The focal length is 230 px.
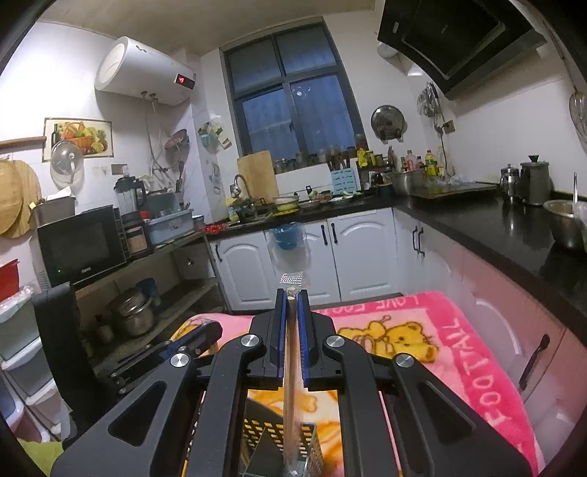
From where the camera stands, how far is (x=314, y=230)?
54.48 inches

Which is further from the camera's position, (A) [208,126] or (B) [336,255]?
(A) [208,126]

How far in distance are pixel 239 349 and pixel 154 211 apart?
1.490 metres

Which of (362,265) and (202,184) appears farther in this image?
(202,184)

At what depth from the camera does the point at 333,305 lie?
4.948ft

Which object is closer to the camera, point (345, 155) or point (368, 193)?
point (368, 193)

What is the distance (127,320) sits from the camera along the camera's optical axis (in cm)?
82.1

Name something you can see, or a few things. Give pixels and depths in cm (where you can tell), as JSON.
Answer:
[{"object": "holder", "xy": [278, 440]}, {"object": "pink bear-print blanket", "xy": [440, 349], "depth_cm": 32.7}, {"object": "microwave", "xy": [80, 246]}]

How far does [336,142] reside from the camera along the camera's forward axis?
5.942 ft

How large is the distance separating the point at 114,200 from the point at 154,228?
0.424 metres

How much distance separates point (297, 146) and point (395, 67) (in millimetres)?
1229

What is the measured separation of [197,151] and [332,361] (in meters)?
1.976

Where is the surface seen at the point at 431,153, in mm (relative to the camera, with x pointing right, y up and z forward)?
(1088, 681, 1407)

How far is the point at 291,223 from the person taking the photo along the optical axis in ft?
4.545

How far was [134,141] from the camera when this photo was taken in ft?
4.183

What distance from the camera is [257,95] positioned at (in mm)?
1878

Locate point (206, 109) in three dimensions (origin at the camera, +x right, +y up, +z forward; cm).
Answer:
(-82.3, 126.7, 180.2)

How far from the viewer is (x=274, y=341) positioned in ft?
0.254
